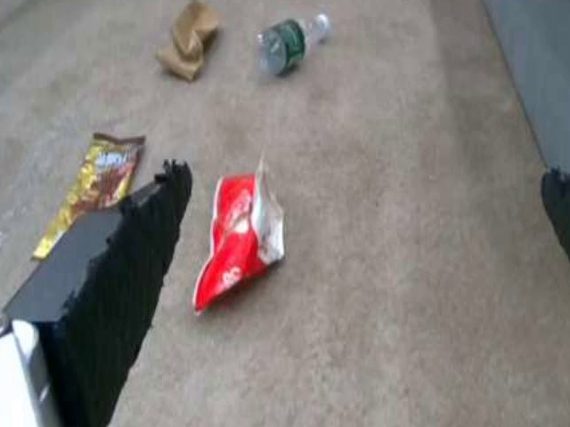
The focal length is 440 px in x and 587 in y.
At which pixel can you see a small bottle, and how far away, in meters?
(289, 40), 0.751 meters

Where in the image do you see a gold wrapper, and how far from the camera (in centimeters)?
(95,188), 61.8 centimeters

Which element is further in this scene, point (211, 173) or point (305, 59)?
point (305, 59)

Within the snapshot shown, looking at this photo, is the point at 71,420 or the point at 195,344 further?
the point at 195,344

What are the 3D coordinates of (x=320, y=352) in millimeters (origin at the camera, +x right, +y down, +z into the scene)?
(36, 103, 435)

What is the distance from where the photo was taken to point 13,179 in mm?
670

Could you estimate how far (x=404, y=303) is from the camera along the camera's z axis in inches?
17.98

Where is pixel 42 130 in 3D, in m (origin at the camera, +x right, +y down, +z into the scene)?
(-0.389, -0.102, 0.747)

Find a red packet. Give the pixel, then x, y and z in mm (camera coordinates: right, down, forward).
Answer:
(242, 238), at (-44, 20, 481)

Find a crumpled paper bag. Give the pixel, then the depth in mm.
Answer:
[189, 38], 813 mm

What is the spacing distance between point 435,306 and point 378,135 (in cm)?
25.5

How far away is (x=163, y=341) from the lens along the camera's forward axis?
468 mm

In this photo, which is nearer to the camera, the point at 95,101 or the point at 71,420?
the point at 71,420

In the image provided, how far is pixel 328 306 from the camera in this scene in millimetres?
468

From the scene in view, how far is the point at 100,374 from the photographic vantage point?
8.1 centimetres

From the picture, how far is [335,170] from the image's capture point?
1.988 feet

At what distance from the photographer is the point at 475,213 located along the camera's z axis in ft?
1.717

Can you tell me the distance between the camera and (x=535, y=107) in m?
0.592

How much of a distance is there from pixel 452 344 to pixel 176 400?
267 millimetres

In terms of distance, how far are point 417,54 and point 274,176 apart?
1.216ft

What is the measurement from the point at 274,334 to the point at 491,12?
2.295 feet
